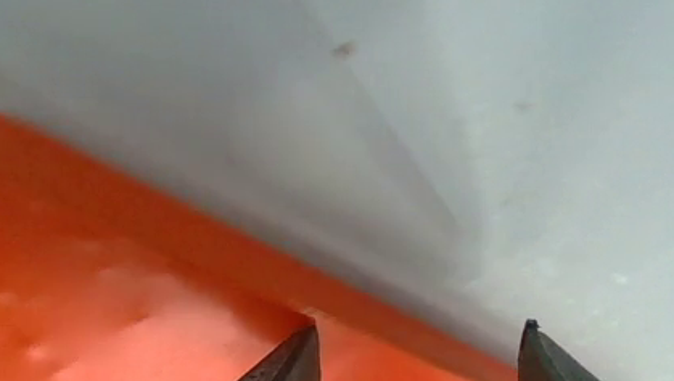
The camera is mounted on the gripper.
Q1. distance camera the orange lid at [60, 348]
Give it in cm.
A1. Around 13.5 cm.

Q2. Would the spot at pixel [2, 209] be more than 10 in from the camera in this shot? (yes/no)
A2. No.

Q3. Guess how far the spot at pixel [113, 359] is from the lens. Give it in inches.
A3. Around 5.5 in.

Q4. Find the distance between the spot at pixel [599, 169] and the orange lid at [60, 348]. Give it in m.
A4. Around 0.112 m.

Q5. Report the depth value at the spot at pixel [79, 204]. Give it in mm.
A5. Around 114 mm.

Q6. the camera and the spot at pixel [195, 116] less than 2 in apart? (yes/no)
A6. No.

